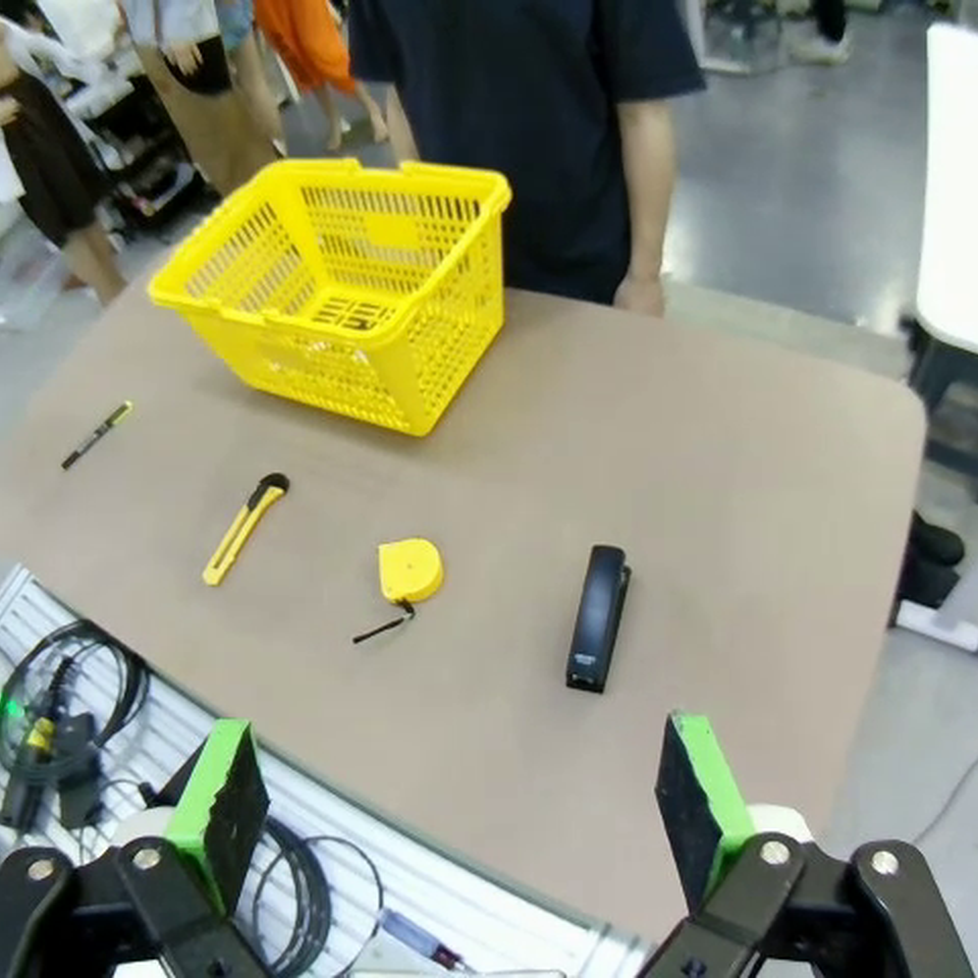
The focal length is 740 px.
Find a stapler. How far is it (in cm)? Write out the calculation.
Pixel: (595, 618)
Edges: (583, 688), (614, 547)
Apparent size = √((614 - 583)² + (688 - 547)²) = 144 px
Real size ≈ 11.8 cm
Depth = focal length · real size / apparent size = 740 · 11.8 / 144 = 60.6 cm
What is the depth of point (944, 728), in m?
1.26
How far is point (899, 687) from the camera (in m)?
1.34
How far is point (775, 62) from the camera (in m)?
2.83
